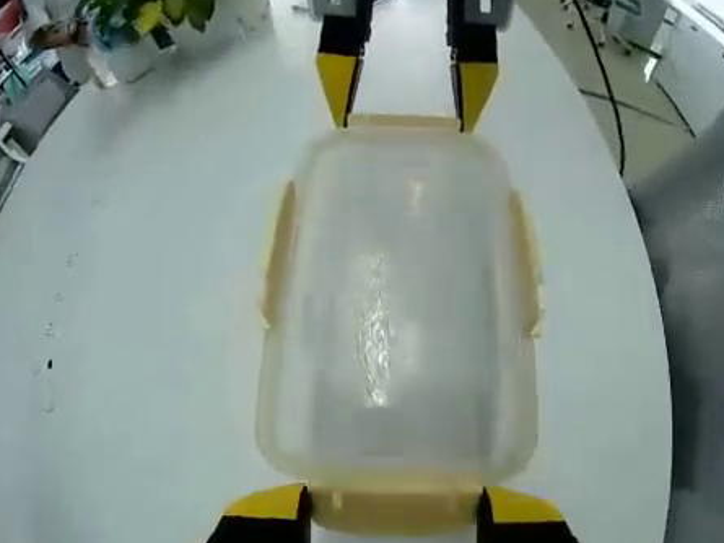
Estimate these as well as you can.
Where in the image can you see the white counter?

(x=129, y=334)

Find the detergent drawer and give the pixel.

No detergent drawer in view.

